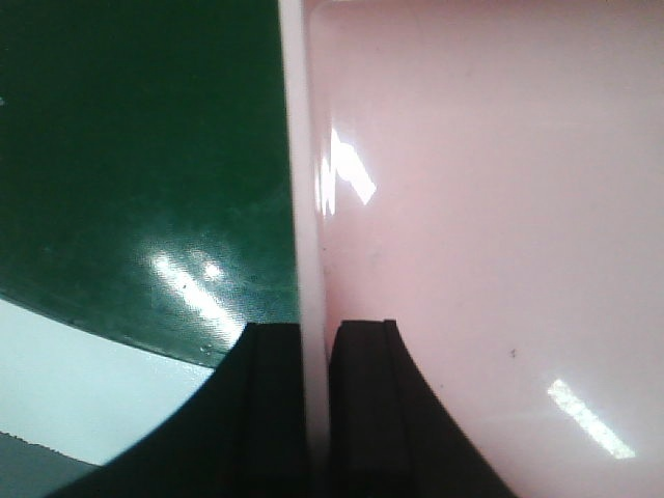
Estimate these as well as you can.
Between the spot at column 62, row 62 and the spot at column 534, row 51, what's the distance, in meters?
roughly 0.305 m
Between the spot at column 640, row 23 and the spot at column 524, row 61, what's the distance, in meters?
roughly 0.051 m
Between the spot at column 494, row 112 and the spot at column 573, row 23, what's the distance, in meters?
roughly 0.049 m
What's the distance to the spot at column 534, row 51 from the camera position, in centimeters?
roughly 21.3 cm
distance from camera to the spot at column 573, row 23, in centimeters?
roughly 21.3 cm
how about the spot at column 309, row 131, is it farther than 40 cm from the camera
no
